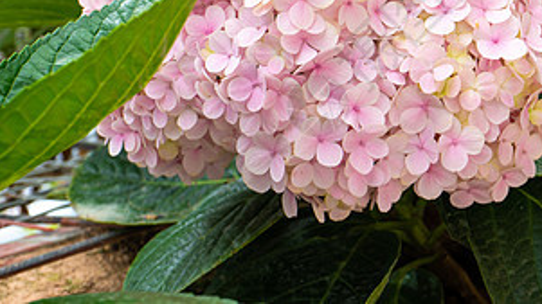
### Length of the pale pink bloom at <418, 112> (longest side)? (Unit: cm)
2.3cm

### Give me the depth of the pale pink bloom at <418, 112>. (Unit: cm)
48.1cm

